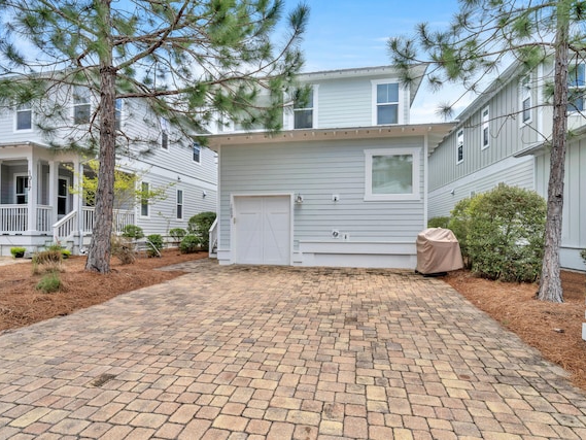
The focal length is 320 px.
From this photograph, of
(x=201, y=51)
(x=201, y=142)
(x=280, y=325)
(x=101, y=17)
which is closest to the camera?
(x=280, y=325)

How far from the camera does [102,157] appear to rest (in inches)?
259

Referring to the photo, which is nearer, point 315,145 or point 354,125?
point 315,145

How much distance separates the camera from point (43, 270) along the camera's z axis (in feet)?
21.8

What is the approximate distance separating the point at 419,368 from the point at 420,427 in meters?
0.87

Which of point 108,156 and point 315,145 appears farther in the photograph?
point 315,145

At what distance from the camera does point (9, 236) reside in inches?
430

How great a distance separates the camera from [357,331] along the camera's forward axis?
379 cm

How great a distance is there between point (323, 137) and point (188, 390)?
760cm

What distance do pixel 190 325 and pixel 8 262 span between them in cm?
893

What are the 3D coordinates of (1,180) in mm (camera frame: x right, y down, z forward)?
(-11584, -1558, 13055)

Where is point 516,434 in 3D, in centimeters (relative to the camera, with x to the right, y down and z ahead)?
(136, 130, 191)

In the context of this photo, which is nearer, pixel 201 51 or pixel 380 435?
pixel 380 435

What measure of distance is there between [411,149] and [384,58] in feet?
11.6

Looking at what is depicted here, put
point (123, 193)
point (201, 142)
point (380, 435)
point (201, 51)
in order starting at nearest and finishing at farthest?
point (380, 435) < point (201, 51) < point (201, 142) < point (123, 193)

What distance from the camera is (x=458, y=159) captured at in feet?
49.5

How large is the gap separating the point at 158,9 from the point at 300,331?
6164 millimetres

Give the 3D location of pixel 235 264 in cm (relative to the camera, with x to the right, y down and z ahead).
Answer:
(-168, 130, 943)

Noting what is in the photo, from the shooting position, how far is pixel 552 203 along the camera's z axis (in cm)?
484

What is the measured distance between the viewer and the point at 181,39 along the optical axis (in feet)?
19.7

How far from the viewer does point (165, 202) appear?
14387 mm

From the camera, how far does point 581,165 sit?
7.78 metres

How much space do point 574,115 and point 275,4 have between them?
825 cm
